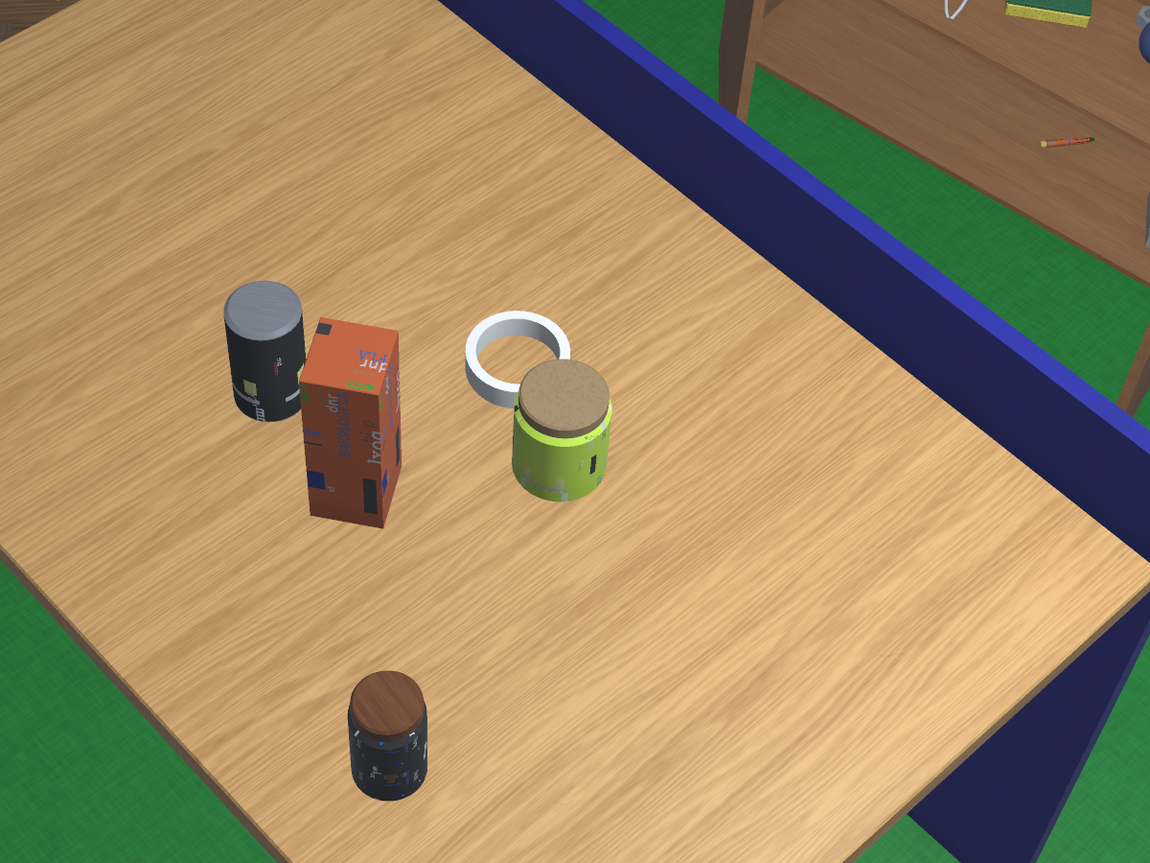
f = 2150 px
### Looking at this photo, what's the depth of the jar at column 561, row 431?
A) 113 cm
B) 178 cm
B) 178 cm

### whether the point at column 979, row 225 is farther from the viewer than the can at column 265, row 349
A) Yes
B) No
A) Yes

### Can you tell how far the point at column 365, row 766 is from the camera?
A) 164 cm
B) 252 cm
A) 164 cm

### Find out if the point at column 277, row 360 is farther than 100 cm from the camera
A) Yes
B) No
A) Yes

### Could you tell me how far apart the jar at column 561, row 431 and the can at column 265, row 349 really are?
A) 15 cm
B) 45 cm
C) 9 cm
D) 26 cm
D) 26 cm

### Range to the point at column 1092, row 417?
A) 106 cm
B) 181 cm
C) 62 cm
B) 181 cm

